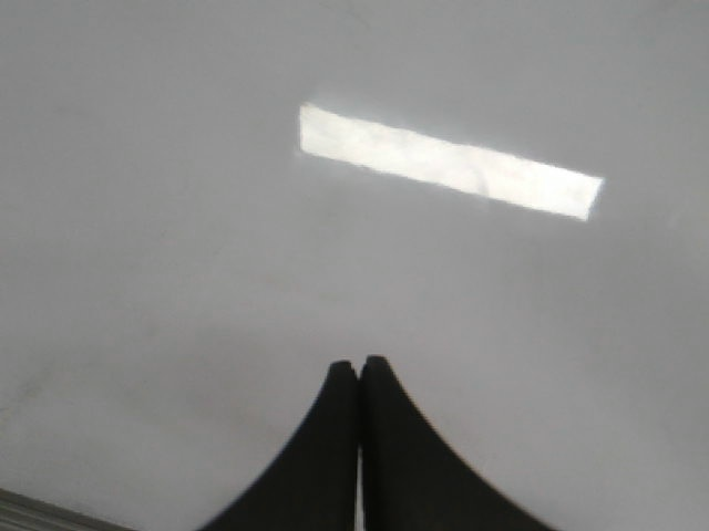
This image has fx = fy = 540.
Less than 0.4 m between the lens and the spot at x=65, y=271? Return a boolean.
True
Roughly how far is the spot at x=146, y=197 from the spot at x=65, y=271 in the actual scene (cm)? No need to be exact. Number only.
4
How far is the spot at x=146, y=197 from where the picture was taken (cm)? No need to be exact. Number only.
21
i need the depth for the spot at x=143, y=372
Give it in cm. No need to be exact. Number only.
19
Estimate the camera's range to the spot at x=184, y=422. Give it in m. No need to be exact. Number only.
0.19
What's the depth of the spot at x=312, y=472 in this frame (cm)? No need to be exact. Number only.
7
